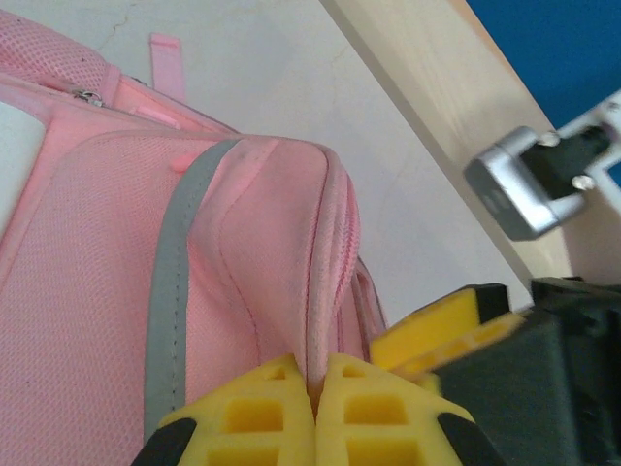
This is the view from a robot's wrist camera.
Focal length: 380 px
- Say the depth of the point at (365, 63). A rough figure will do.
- 54 cm.
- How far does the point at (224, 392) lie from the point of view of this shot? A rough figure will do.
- 7 cm.
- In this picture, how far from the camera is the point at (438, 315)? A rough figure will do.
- 20 cm.
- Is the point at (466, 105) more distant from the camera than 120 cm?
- Nope.
